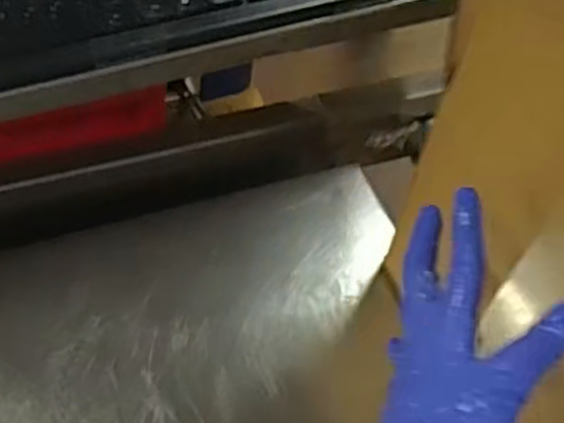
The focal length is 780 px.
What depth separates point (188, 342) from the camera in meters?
0.61

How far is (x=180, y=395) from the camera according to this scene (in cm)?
59.0

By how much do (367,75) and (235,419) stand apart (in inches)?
19.34

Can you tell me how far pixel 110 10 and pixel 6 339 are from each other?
27.9 centimetres

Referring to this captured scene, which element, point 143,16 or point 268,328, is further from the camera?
point 268,328

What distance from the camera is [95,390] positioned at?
1.932 ft

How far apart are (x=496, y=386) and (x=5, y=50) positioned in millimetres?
339

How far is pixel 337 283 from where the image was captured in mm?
661

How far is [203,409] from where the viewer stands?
0.59m

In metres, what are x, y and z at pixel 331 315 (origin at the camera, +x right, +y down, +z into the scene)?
(0.038, 0.082, 0.643)

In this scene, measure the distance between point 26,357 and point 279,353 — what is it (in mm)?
196

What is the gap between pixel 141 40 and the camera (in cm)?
50.1

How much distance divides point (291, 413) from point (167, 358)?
10.1cm

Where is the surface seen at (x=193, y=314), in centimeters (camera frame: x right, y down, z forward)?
(-7.2, 8.2, 63.3)

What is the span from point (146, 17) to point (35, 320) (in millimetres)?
269

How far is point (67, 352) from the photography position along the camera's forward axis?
23.74 inches

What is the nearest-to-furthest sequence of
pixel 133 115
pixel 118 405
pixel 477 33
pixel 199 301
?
pixel 477 33, pixel 118 405, pixel 199 301, pixel 133 115

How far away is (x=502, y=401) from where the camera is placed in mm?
378

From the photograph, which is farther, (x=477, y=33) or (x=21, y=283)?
(x=21, y=283)

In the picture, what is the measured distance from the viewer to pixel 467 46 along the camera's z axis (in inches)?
18.90

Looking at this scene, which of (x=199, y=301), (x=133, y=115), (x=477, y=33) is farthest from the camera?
(x=133, y=115)

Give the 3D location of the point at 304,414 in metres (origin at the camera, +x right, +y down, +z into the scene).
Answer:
(0.014, 0.148, 0.596)

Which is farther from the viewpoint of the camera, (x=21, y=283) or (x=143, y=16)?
(x=21, y=283)
